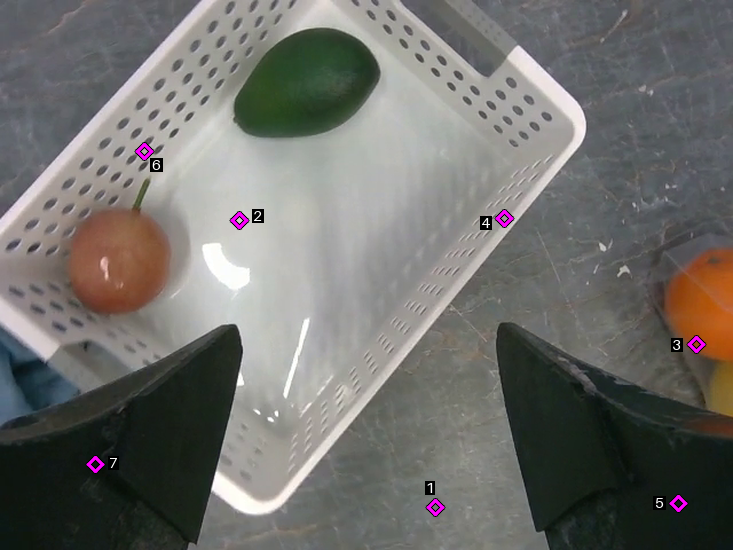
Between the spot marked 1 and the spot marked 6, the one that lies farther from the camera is the spot marked 1.
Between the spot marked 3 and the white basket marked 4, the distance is 17.4 cm.
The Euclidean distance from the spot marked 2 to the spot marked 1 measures 25.3 cm.
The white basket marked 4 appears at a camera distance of 25.5 cm.
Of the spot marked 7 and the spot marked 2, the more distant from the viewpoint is the spot marked 2.
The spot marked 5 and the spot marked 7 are 8.7 cm apart.
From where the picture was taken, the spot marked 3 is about 30.4 cm away.
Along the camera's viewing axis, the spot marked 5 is 6.1 cm out.
